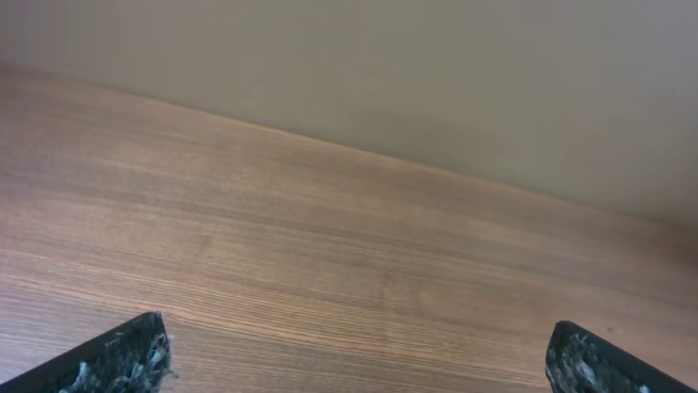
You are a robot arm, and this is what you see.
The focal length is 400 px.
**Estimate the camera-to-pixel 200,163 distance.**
47.5 cm

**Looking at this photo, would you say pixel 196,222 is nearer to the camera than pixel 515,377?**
no

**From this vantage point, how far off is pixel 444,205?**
53.9 cm

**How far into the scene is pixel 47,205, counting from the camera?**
35.5 cm

